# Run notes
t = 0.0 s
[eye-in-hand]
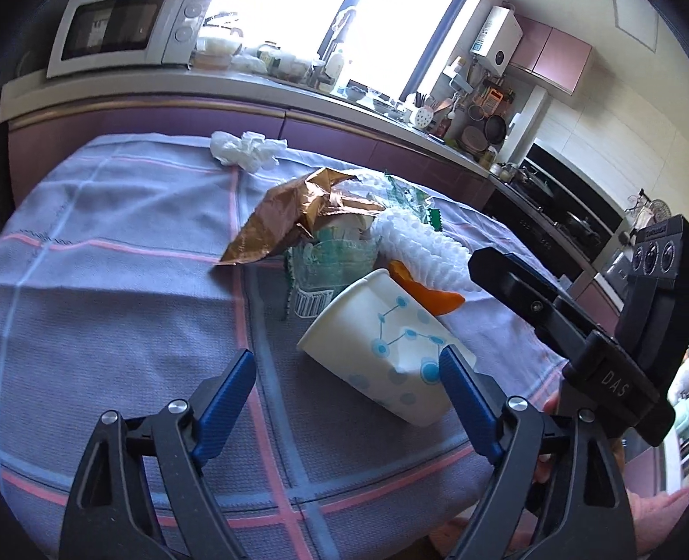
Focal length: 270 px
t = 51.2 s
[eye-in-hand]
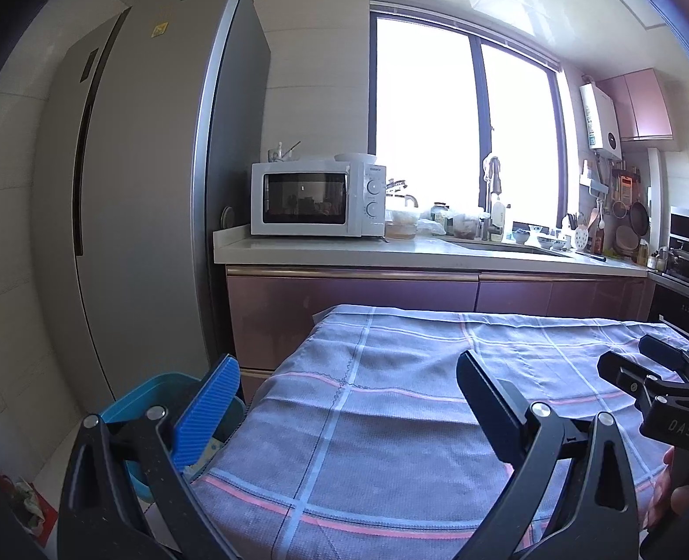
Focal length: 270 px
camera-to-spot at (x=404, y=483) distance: 0.16 m.
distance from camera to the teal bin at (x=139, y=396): 0.29 m.
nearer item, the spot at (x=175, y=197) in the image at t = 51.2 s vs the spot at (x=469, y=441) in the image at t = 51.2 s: The spot at (x=469, y=441) in the image at t = 51.2 s.
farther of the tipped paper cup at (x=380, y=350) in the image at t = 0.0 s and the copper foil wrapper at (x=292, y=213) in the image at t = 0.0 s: The copper foil wrapper.
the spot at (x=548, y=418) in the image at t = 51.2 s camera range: 0.06 m.
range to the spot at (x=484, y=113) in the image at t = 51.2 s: 1.22 m.
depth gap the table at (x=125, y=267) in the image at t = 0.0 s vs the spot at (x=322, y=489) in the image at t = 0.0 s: 0.03 m.
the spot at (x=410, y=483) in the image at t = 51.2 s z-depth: 0.16 m.
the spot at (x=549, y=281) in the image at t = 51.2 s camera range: 0.75 m.
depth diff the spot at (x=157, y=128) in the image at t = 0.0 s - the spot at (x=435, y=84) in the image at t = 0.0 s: -0.94 m.
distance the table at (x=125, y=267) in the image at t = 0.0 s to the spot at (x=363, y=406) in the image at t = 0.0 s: 0.17 m.
